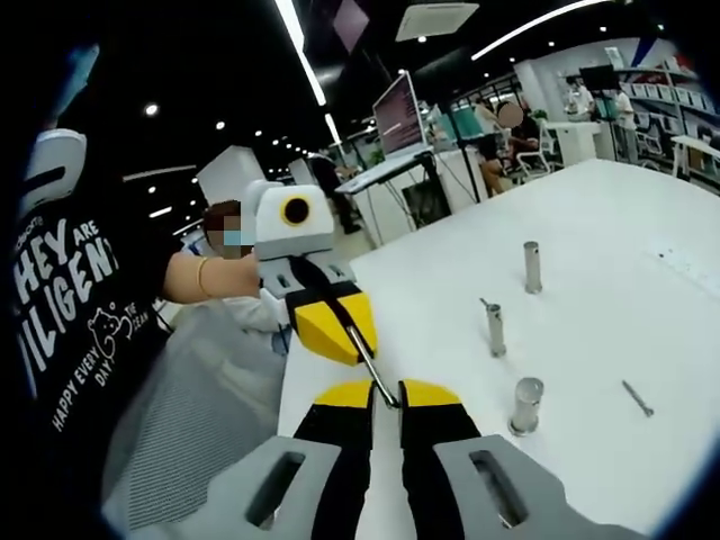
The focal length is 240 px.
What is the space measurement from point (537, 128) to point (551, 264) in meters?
2.280

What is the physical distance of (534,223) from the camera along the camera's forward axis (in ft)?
1.257

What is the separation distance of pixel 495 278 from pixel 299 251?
26.3cm

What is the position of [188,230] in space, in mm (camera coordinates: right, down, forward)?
(-4036, -955, 3909)

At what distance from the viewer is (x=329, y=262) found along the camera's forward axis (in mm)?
203

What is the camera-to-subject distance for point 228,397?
229 mm

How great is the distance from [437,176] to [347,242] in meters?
2.760

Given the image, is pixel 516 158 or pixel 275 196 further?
pixel 516 158

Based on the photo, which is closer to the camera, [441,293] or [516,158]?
[441,293]

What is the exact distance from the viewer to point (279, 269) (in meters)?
0.184

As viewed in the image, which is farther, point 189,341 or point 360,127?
point 360,127

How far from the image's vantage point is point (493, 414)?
160 mm

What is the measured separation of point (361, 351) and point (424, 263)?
331 mm

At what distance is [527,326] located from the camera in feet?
0.719

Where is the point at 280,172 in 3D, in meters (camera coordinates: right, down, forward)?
(-2.121, -2.278, 4.698)

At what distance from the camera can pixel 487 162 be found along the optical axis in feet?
6.174

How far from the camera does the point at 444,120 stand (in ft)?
5.053
